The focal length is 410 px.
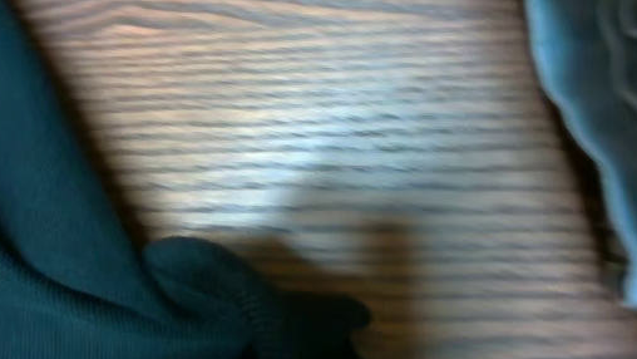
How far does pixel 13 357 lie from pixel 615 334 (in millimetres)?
147

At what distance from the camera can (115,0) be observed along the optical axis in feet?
0.366

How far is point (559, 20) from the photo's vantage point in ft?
0.307

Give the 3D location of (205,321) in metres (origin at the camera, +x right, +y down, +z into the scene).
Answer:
(-0.028, 0.035, 0.097)

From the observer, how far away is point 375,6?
107 millimetres

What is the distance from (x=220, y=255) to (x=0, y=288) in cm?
6.0

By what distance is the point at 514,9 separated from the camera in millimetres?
105

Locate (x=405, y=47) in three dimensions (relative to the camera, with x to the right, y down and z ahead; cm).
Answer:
(2.2, -3.4, 10.6)

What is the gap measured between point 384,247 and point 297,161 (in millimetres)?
30

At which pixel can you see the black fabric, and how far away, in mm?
(265, 315), 88 mm

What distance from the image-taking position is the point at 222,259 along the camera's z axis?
0.098 m

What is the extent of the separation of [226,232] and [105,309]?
0.118 feet

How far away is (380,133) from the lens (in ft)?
0.338

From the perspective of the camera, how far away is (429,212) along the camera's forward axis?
3.93 inches

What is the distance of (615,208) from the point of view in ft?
0.283
